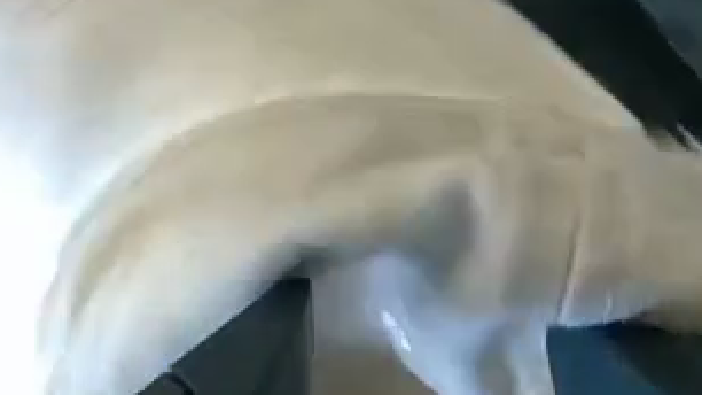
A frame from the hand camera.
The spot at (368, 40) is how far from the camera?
12.7 centimetres

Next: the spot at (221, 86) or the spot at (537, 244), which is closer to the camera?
the spot at (537, 244)

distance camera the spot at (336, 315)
10.5 centimetres

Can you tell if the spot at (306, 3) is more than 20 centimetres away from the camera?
no

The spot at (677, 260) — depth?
10.0 centimetres

